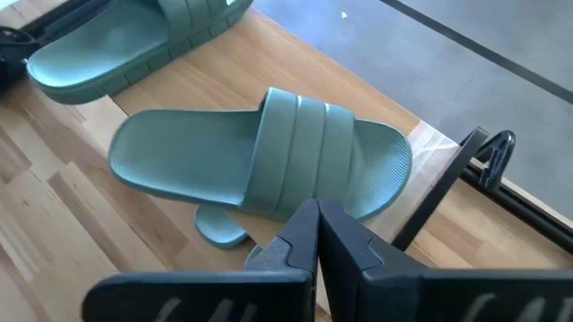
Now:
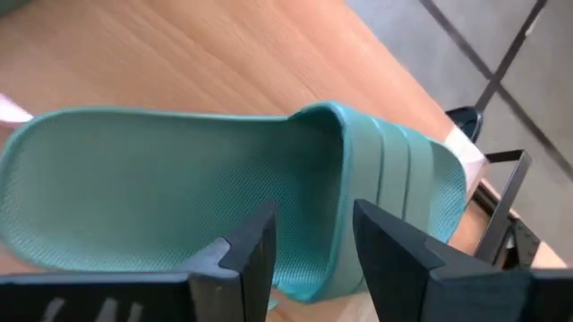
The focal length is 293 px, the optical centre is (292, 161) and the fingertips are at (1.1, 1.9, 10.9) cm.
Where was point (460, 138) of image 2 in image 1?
[429, 130]
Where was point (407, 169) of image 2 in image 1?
[323, 129]
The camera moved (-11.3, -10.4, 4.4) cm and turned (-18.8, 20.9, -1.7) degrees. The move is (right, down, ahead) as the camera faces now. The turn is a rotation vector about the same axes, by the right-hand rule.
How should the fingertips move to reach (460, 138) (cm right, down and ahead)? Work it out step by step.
Match in image 1: (429, 130)
Lens distortion: small
Without the rotation = (429, 130) rotated by (18.8, -20.9, 1.7) degrees = (321, 36)
Parallax in x = 321 - 460 = -139 px
Pixels from centre = 321 - 292 = 29 px
Depth = (focal length · move right - pixels from centre · move ahead) / parallax = (293 · (-11.3) - 29 · 4.4) / (-139) = (-3310.9 - 127.6) / (-139) = -3438.5 / (-139) = 24.7 cm
Right of the camera ≈ 14.3 cm
Down from the camera ≈ -2.0 cm
From the fingertips = (right, down, depth) - fingertips = (14.3, -2.0, 24.7) - (1.1, 1.9, 10.9) = (13.2, -3.9, 13.8) cm
Between the fingers? no
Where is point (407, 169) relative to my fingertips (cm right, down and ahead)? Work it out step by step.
Match in image 1: (323, 129)
Lens distortion: small
Without the rotation = (323, 129) rotated by (18.8, -20.9, 1.7) degrees = (214, 20)
Parallax in x = 214 - 407 = -193 px
Pixels from centre = 214 - 292 = -78 px
Depth = (focal length · move right - pixels from centre · move ahead) / parallax = (293 · (-11.3) - (-78) · 4.4) / (-193) = (-3310.9 - (-343.2)) / (-193) = -2967.7 / (-193) = 15.4 cm
Right of the camera = (x - centre x) · depth / focal length = (407 - 292) · 15.4 / 293 = 6.0 cm
Down from the camera = (y - centre y) · depth / focal length = (169 - 161) · 15.4 / 293 = 0.4 cm
From the fingertips = (right, down, depth) - fingertips = (6.0, 0.4, 15.4) - (1.1, 1.9, 10.9) = (4.9, -1.5, 4.5) cm
Between the fingers? no
